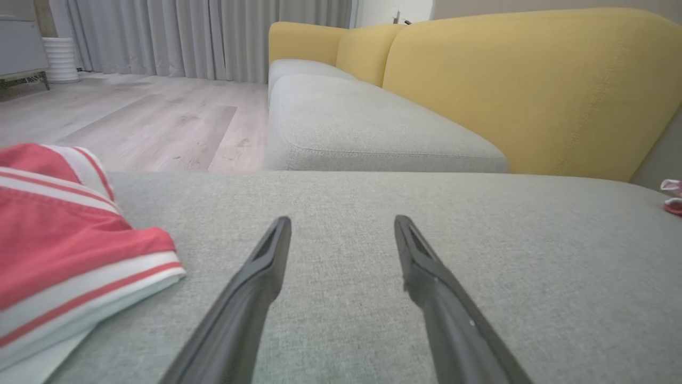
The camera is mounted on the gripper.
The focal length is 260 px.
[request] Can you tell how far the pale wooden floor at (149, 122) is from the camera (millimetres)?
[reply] Approximately 1487 mm.
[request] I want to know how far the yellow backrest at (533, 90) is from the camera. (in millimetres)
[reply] About 619 mm from the camera.
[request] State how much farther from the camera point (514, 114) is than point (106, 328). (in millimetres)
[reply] 554 mm.
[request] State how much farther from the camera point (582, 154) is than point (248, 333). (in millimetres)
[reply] Point (582, 154) is 496 mm farther back.
